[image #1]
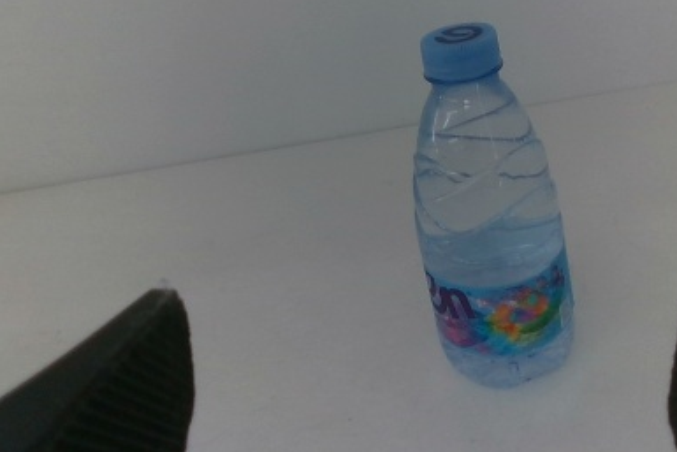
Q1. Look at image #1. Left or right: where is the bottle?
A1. Right.

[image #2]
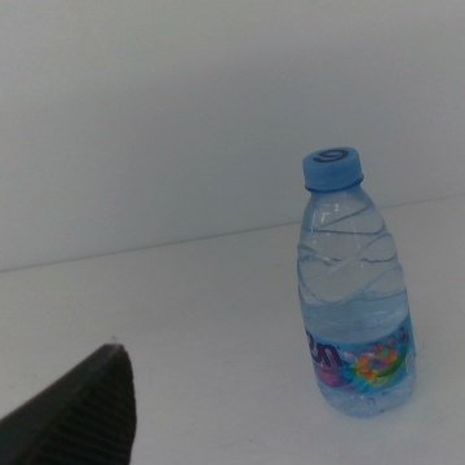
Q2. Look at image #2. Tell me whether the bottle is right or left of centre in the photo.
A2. Right.

